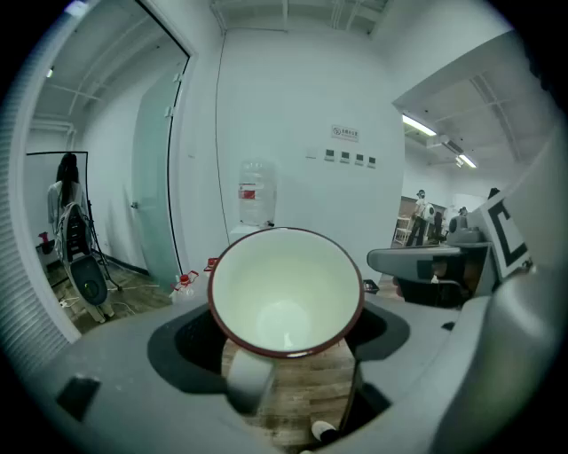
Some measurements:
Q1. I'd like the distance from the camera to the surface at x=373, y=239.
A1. 119.3 cm.

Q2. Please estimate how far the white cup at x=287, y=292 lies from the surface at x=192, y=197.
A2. 124.2 cm.

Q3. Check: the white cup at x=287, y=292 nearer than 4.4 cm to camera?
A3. No.

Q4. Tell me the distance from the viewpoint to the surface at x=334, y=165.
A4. 103.6 cm.

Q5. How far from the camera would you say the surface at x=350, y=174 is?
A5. 105.1 cm.

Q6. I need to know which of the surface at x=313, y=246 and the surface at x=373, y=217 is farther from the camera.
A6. The surface at x=373, y=217.

